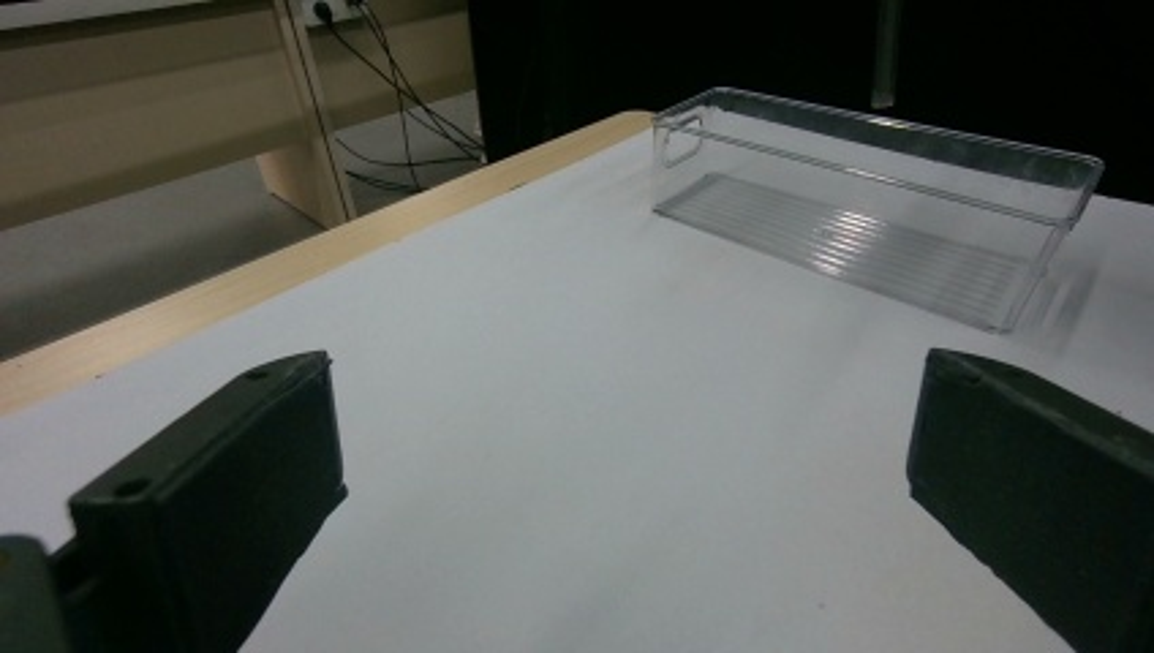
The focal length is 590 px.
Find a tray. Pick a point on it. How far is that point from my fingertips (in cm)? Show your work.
Where the fingertips would meet: at (627, 366), depth: about 11.4 cm
Tray: at (872, 205), depth: about 35.7 cm
Forward = object depth - fingertip depth = 35.7 - 11.4 = 24.3 cm
Right of the fingertips: about 16.9 cm
Down from the fingertips: about -8.2 cm
Straight-line distance = sqrt(forward^2 + right^2 + down^2) = sqrt(24.3^2 + 16.9^2 + (-8.2)^2) = 30.7 cm
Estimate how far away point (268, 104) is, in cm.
148.4
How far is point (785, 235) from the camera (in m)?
0.411
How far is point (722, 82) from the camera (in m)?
1.174
